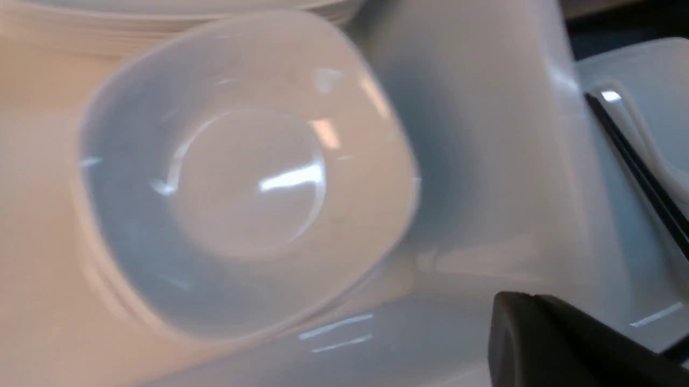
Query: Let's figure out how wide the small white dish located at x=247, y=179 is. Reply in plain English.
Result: 12.5 cm wide.
